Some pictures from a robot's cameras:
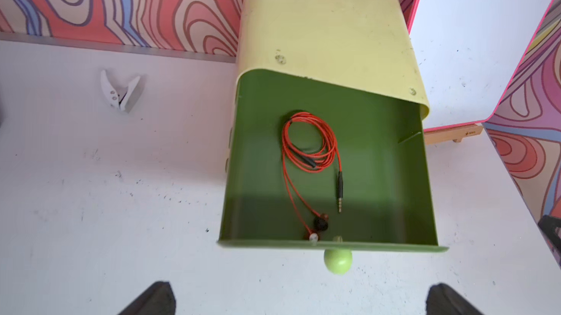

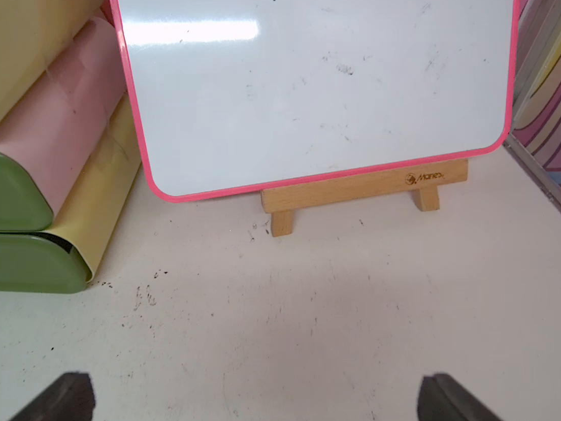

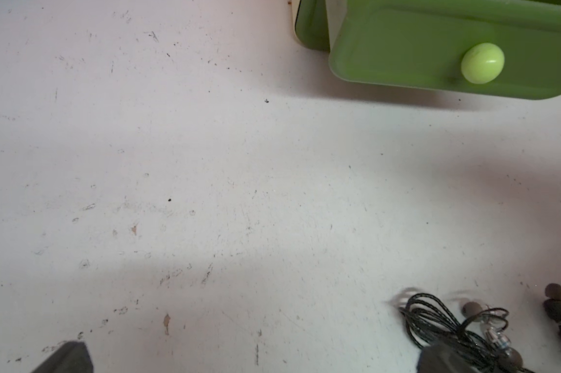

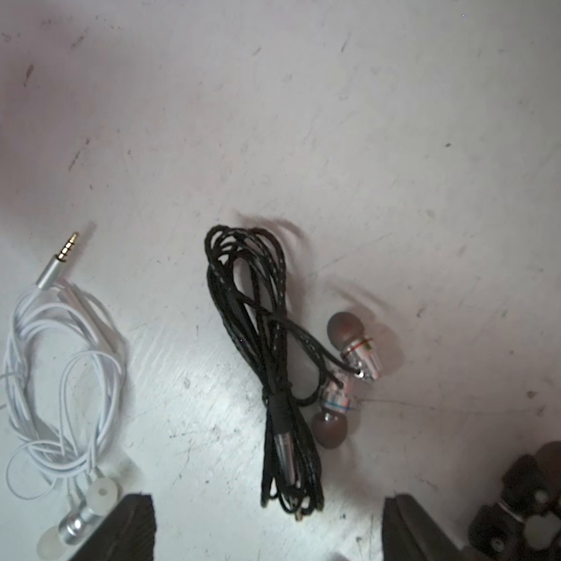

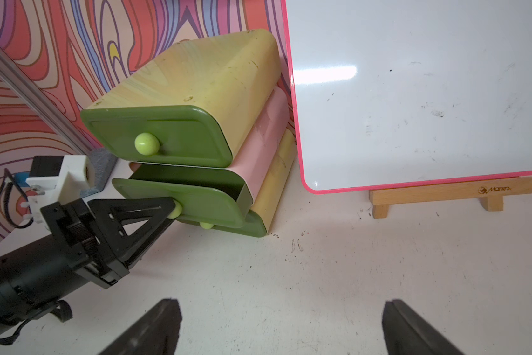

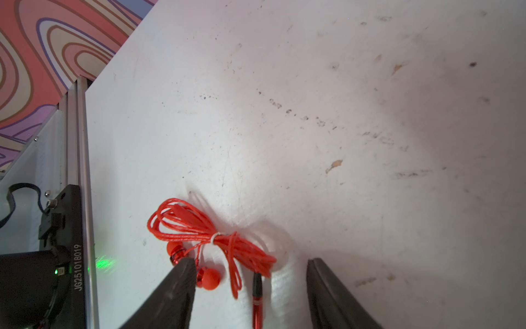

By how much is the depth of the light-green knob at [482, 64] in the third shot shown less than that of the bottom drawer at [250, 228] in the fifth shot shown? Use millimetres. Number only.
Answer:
134
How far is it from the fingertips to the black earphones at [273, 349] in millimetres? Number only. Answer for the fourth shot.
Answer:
50
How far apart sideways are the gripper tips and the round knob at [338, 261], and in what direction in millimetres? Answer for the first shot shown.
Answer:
25 to the right
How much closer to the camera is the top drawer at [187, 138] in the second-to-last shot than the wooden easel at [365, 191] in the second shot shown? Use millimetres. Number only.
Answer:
77
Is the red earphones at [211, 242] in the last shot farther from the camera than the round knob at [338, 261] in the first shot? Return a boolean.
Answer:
false
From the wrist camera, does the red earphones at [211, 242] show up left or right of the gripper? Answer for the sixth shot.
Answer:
left
